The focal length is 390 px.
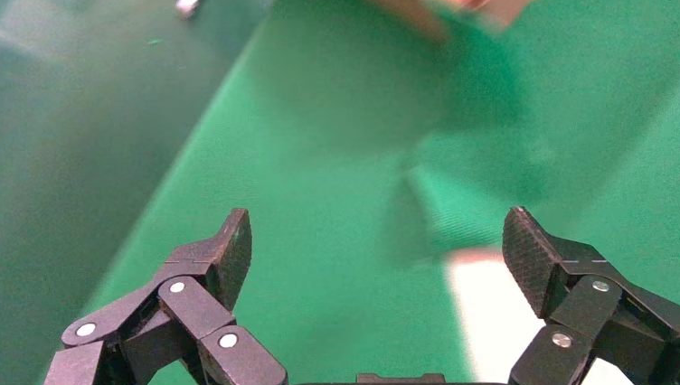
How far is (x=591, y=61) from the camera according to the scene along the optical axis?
0.738ft

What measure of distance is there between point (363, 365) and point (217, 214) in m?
0.141

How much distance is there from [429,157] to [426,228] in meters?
0.042

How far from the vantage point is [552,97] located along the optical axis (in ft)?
0.749

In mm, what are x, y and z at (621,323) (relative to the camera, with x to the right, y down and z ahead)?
(71, 33, 95)

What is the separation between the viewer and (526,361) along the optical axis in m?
0.076

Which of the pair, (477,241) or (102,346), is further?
(477,241)

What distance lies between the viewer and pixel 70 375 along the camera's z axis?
0.262 feet

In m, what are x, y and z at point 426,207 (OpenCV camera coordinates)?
(0.051, 0.009, 0.232)

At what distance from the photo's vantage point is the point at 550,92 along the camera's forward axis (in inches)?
9.00

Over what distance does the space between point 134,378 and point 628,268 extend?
0.237m

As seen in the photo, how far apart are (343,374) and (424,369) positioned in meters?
0.048

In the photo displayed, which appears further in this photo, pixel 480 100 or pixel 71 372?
pixel 480 100

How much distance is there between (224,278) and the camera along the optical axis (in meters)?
0.125

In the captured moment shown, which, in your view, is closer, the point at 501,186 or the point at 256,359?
the point at 256,359

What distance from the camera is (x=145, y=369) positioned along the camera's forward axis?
0.101 m

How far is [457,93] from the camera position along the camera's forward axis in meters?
0.237

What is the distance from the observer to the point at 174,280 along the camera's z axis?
108 millimetres

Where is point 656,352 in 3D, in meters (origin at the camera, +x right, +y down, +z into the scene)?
(0.076, 0.039, 0.091)

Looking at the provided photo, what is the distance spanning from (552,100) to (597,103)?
26 mm

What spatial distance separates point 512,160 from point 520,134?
16 mm
